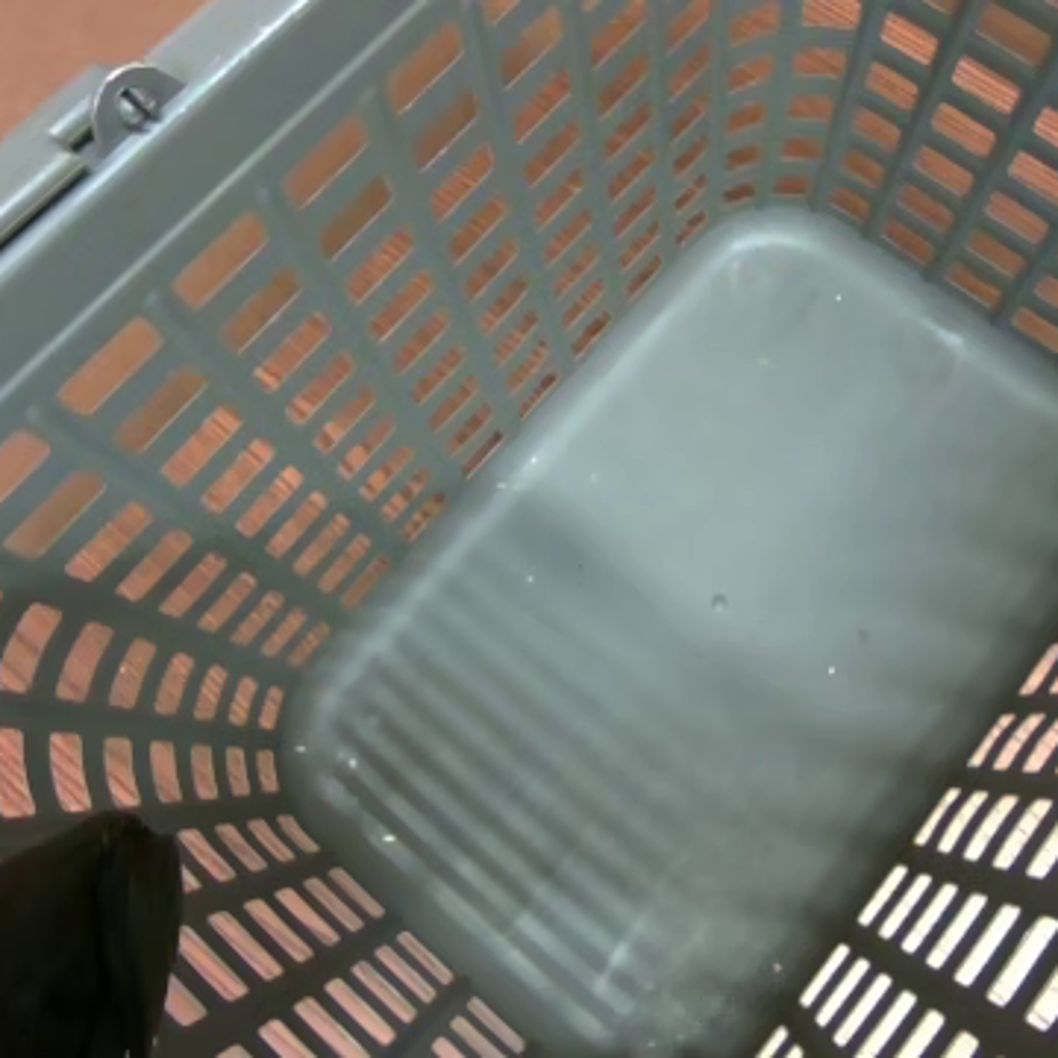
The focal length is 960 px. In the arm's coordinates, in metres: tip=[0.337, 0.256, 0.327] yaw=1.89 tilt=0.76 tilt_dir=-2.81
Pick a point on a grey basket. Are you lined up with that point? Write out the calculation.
Grey basket: at (700, 615)
Going straight down, the gripper lands at: (620, 843)
Error right in the picture ≈ 0.033 m
Error up in the picture ≈ 0.094 m
Picture right, in the arm's axes = (cos(yaw), sin(yaw)) = (cos(1.89), sin(1.89)) = (-0.314, 0.949)
Picture up, in the arm's axes = (-sin(yaw), cos(yaw)) = (-0.949, -0.314)
Move = error right × picture right + error up × picture up = 0.033 × (-0.314, 0.949) + 0.094 × (-0.949, -0.314) = (-0.100, 0.002) m
Goal = tip + move = (0.337, 0.256) + (-0.100, 0.002) = (0.237, 0.258) m
Length of the move = √((-0.100)² + 0.002²) = 0.100 m
Lined up (within 0.02 m)? 0.100 ≥ 0.02, so no
